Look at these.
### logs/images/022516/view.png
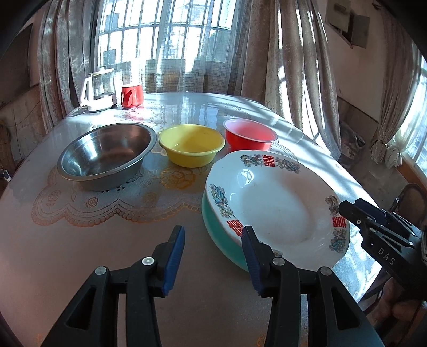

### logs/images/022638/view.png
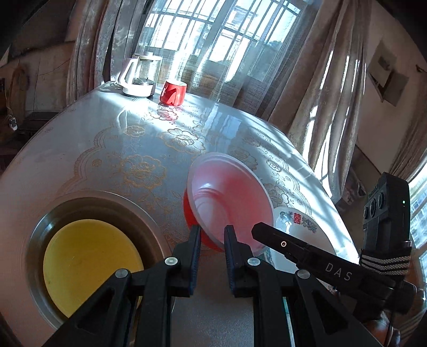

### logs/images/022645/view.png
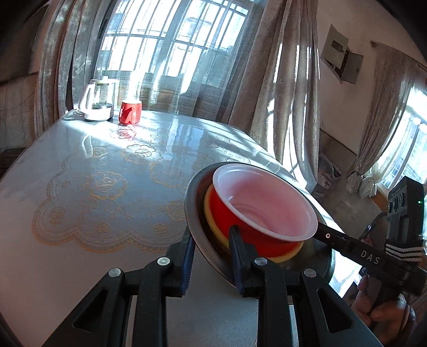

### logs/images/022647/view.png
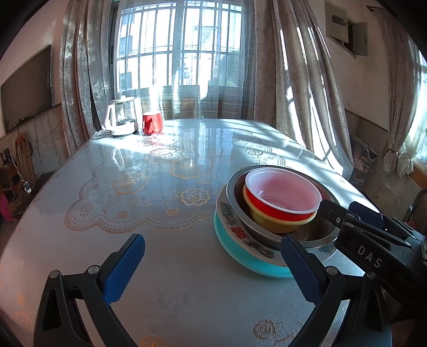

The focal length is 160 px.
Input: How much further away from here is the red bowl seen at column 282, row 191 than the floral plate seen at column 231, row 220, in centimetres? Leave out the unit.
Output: 5.3
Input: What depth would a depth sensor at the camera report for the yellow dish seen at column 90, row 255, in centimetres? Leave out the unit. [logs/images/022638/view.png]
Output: 13.7
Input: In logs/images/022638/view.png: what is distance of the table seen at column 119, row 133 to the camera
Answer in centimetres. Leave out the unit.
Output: 32.8
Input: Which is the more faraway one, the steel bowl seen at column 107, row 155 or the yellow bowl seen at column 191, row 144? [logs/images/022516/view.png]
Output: yellow bowl
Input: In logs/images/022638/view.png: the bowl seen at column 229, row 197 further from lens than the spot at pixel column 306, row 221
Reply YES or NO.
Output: NO
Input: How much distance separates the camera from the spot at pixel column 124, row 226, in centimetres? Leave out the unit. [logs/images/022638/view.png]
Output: 16.7
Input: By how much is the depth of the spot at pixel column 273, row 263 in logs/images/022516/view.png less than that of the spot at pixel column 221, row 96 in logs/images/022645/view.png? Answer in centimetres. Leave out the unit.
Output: 98.5
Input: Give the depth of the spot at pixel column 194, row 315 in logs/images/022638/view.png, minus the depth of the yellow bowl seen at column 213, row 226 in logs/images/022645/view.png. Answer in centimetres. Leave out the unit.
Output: 3.1
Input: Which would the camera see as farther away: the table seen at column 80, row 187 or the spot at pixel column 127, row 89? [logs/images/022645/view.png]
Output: spot at pixel column 127, row 89
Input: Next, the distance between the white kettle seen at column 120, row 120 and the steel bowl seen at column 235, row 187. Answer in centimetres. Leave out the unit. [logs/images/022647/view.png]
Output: 64.5
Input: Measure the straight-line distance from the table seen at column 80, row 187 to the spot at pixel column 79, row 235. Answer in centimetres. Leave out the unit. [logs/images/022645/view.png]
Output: 11.4
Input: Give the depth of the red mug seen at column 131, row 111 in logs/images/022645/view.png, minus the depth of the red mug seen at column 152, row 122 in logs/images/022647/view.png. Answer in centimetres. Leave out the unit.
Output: -9.8
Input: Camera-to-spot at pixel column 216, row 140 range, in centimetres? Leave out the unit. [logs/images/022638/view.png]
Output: 46.0
